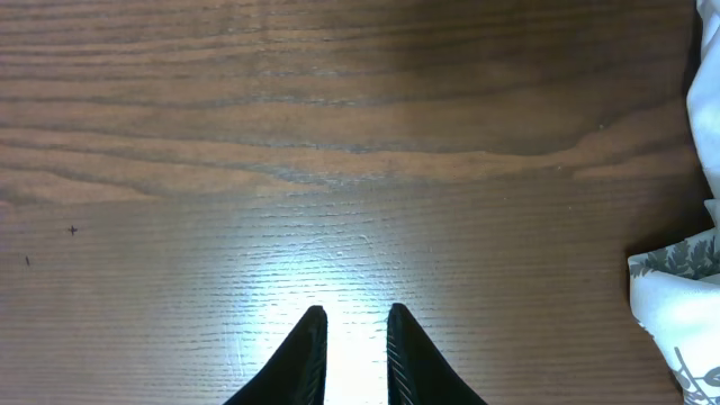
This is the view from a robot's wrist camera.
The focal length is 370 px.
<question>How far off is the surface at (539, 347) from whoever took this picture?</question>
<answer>It's about 8.6 inches away.</answer>
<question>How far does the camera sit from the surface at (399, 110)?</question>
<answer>It's about 8.0 inches away.</answer>
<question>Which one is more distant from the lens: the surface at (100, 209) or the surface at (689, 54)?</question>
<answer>I think the surface at (100, 209).</answer>
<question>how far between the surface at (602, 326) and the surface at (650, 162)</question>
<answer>About 3.9 inches.</answer>
